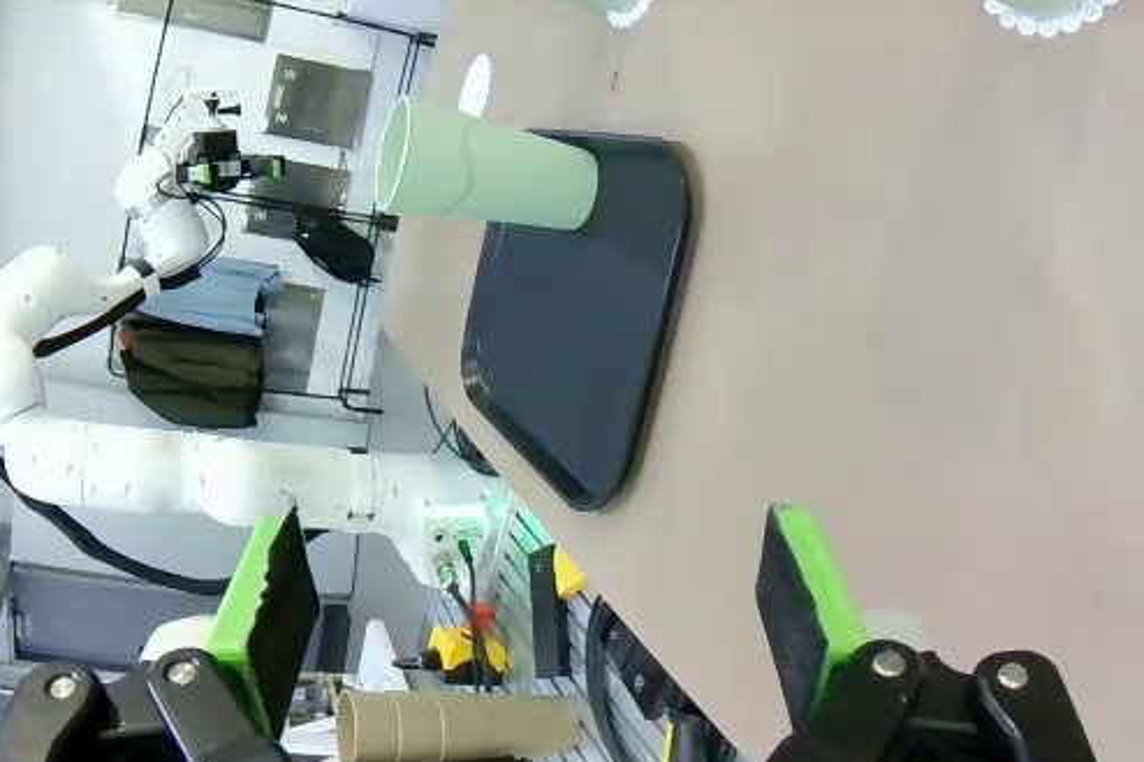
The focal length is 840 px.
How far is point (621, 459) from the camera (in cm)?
53.4
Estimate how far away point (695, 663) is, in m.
0.44
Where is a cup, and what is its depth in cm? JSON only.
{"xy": [455, 165], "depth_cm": 58.4}
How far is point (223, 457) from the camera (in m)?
0.97
